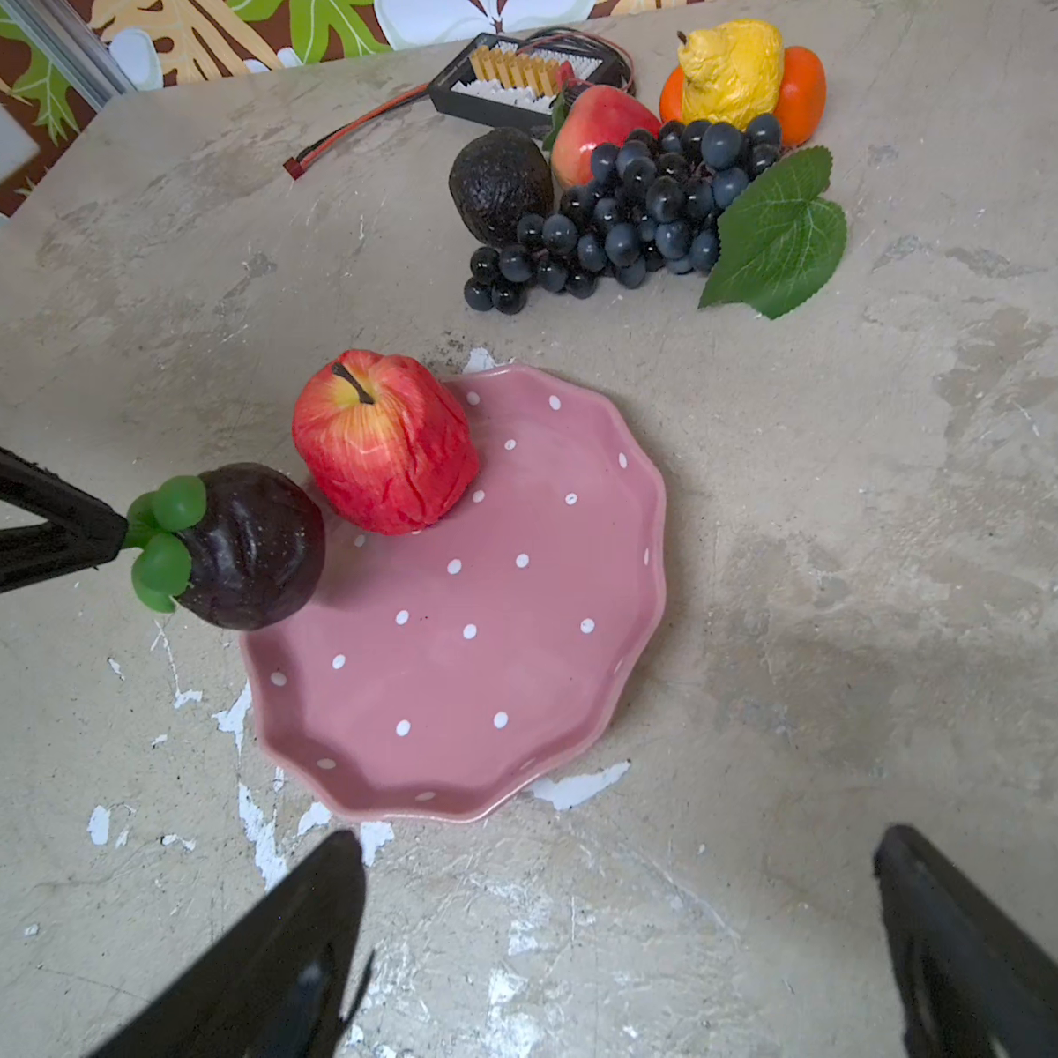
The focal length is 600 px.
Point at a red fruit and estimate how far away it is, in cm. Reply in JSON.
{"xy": [595, 129], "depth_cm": 32.6}
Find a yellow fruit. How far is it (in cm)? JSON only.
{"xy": [732, 64], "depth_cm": 29.1}
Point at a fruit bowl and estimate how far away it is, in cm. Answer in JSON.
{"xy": [494, 642], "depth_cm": 25.1}
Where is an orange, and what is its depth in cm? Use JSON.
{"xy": [804, 91], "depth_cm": 32.3}
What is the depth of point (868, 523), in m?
0.246
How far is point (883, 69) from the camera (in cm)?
36.4
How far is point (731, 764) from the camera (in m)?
0.219
